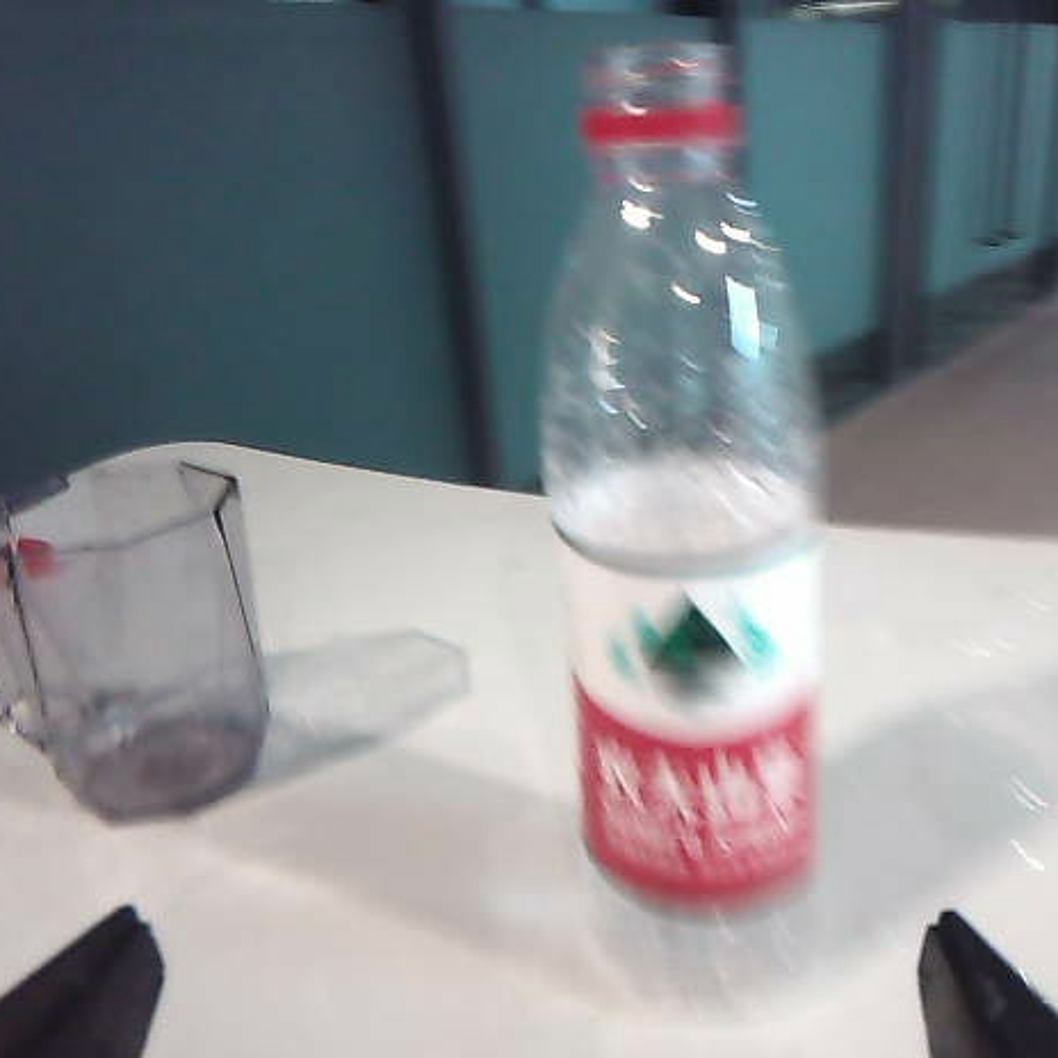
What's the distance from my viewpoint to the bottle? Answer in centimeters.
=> 21.6 cm or so.
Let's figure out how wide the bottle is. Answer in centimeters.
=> I'd put it at 6.2 cm.
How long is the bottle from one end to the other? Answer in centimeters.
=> I'd guess 19.5 cm.
